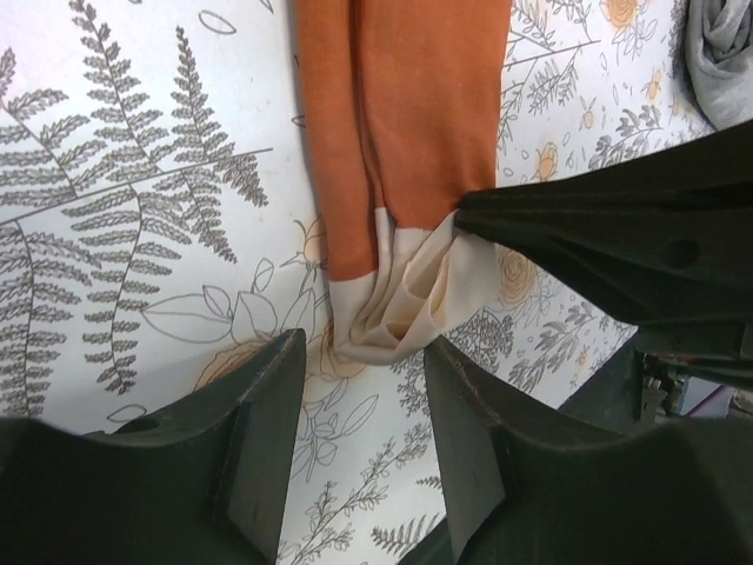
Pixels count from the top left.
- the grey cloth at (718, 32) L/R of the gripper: Right
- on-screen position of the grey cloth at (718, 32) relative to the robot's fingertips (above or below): Above
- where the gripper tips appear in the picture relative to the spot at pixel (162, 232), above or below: Below
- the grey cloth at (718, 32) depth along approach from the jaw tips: 9.3 in
